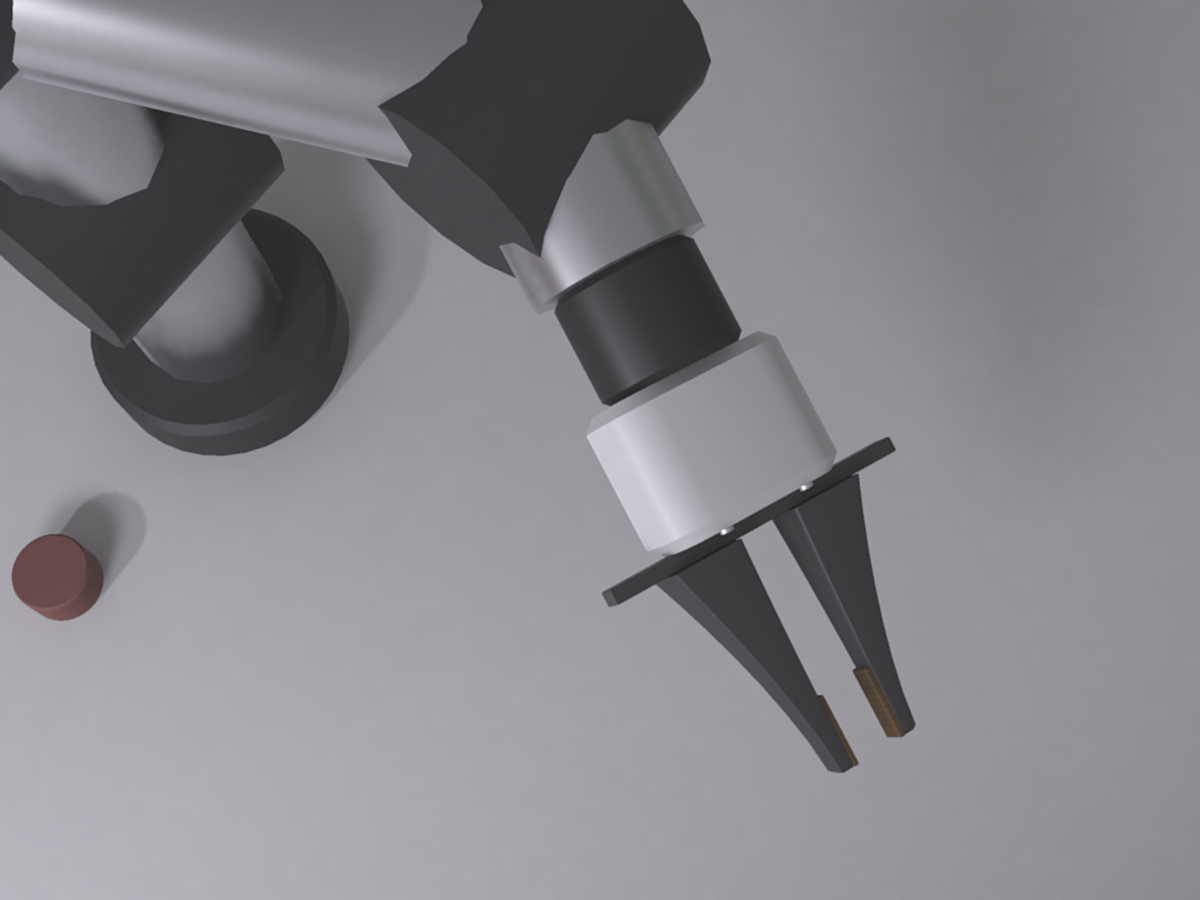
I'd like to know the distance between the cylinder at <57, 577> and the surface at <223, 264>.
Approximately 17.2 cm.
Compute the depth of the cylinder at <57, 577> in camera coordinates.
Approximately 79.5 cm.
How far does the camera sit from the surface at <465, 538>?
Approximately 80.8 cm.
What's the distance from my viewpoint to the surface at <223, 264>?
Approximately 73.4 cm.
